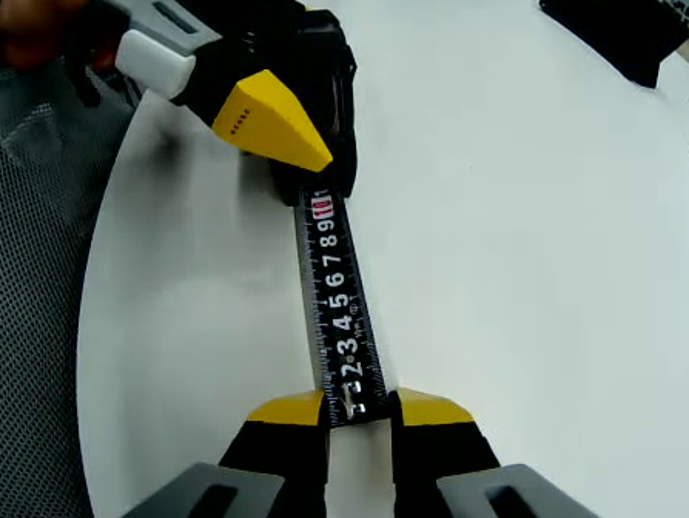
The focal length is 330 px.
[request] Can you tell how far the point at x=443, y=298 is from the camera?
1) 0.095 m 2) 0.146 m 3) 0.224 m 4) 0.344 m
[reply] 2)
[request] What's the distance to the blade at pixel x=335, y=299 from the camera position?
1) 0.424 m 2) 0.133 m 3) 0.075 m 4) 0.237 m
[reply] 2)
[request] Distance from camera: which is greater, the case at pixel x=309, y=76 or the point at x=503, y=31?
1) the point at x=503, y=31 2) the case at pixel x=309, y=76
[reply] 1)
